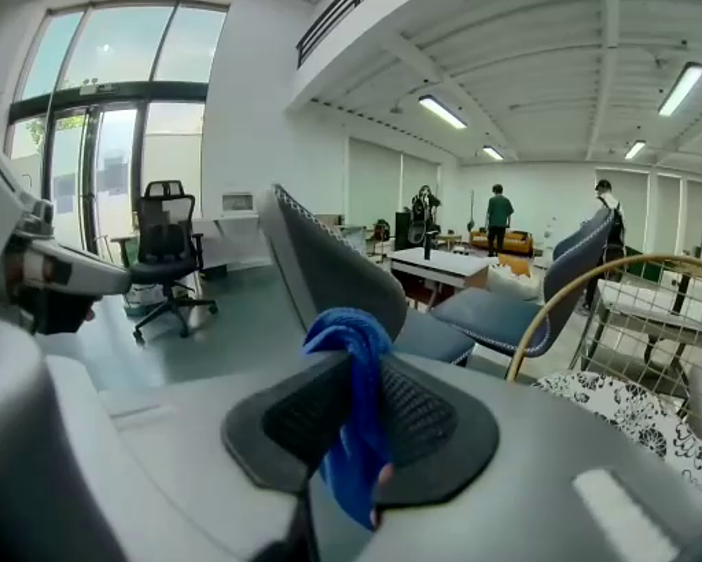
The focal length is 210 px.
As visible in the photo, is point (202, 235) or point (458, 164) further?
point (458, 164)

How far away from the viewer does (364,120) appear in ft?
10.582

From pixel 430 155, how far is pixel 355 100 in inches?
108.74

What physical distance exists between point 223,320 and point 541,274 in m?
4.887

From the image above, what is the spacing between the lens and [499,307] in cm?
71.4

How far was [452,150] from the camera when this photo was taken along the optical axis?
445.8 cm

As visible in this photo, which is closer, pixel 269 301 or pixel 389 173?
pixel 269 301

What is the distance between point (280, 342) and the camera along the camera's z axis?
1.316 metres

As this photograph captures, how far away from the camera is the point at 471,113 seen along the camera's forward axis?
7.615 ft

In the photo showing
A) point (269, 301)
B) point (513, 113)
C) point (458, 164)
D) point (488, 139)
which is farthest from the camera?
point (458, 164)

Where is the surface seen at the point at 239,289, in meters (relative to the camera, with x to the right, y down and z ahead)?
(-1.177, 0.108, 2.100)

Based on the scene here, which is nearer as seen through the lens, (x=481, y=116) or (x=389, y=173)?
(x=481, y=116)

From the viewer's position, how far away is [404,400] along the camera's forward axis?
0.087 meters

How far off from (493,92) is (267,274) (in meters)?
3.997

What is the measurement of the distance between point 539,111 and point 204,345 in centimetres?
496.4

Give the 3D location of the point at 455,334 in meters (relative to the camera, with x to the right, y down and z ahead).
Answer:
(0.303, 0.164, 0.568)

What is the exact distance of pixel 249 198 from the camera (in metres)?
2.012

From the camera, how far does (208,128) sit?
6.807ft

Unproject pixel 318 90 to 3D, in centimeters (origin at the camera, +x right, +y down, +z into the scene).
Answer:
(-45.7, -232.5, 193.2)

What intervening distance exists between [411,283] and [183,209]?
202.3cm

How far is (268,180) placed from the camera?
2.771 meters

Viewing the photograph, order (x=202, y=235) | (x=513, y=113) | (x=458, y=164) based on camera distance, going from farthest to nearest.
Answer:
(x=458, y=164), (x=513, y=113), (x=202, y=235)

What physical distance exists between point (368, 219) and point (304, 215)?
4.115m
